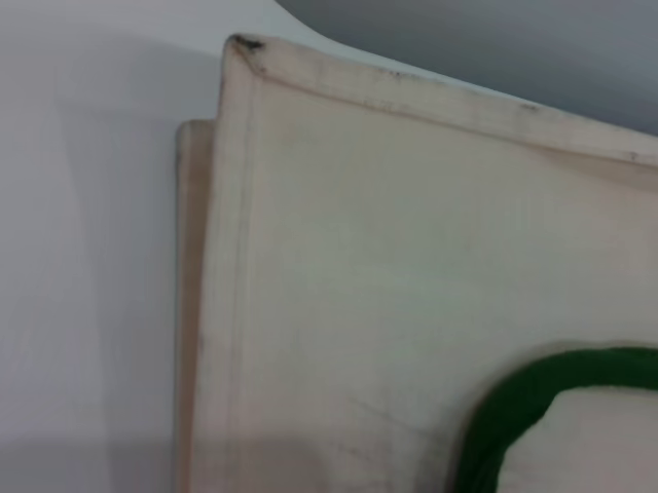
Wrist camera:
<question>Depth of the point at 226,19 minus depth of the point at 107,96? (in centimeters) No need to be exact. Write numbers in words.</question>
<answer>five centimetres</answer>
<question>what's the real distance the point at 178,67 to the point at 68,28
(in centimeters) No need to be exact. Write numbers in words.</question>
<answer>five centimetres</answer>
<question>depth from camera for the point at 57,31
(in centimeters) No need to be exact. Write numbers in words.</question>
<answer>twenty-eight centimetres</answer>
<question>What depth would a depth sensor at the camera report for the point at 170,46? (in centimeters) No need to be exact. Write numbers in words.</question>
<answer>thirty centimetres</answer>
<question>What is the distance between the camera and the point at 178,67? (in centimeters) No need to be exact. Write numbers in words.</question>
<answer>thirty centimetres</answer>
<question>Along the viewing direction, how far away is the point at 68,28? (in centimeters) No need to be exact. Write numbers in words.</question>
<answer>twenty-eight centimetres</answer>
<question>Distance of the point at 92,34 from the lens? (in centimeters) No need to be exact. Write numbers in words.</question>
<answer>twenty-nine centimetres</answer>
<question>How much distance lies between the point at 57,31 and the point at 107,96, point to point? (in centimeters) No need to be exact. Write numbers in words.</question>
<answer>four centimetres</answer>
